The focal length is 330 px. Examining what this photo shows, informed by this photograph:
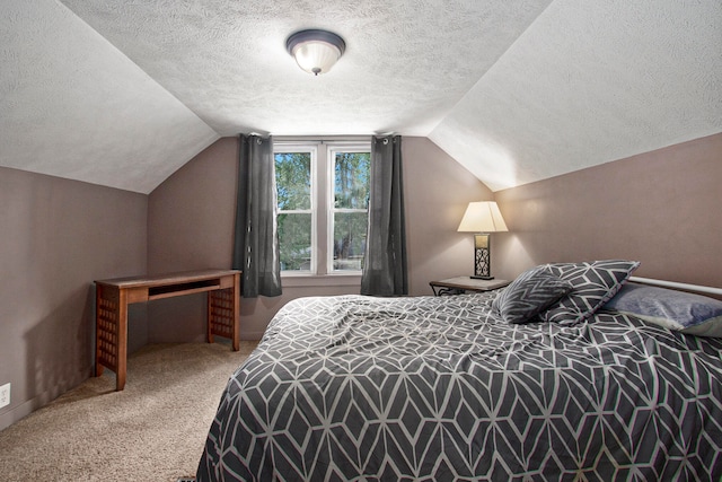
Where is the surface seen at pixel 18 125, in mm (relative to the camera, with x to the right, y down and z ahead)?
(-1926, -647, 1870)

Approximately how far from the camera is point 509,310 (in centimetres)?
183

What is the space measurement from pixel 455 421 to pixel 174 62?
248 cm

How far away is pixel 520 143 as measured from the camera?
269 centimetres

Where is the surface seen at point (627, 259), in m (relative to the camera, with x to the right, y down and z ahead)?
(1.68, 0.11, 2.10)

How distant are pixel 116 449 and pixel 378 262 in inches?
98.1

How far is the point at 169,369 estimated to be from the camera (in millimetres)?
2834

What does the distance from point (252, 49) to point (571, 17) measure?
170cm

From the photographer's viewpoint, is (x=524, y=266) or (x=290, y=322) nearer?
(x=290, y=322)

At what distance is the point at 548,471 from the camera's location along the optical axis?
3.56 ft

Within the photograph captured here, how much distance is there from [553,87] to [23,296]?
3.56 meters

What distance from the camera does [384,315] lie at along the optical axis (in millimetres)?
2029

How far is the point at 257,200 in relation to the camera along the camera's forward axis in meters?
3.51

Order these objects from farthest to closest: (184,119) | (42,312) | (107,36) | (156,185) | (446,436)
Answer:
(156,185) → (184,119) → (42,312) → (107,36) → (446,436)

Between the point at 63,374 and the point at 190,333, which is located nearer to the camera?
the point at 63,374

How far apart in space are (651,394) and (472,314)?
95cm

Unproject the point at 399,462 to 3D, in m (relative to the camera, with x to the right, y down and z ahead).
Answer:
(0.13, 0.72, 1.08)

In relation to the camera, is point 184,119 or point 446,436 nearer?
point 446,436

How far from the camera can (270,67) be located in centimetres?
219

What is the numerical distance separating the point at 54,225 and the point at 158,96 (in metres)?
1.17

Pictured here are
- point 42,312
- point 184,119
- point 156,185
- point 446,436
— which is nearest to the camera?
point 446,436

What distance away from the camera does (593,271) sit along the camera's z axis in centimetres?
179

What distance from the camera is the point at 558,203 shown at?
106 inches
